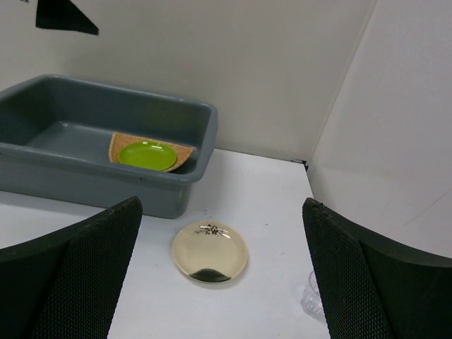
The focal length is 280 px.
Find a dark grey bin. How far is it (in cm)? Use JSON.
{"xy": [60, 120], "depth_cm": 82.5}
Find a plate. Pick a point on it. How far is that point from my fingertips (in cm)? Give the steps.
Where the fingertips would meet: at (221, 203), depth ≈ 14.9 cm
Plate: at (209, 251), depth ≈ 56.4 cm
Ahead = object depth - fingertip depth = 56.4 - 14.9 = 41.5 cm
Right of the fingertips ≈ -4.1 cm
Down from the fingertips ≈ 15.1 cm
Straight-line distance = sqrt(ahead^2 + right^2 + down^2) = sqrt(41.5^2 + (-4.1)^2 + 15.1^2) = 44.4 cm
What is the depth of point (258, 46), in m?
0.727
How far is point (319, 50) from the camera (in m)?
0.726
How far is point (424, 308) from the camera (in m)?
0.057
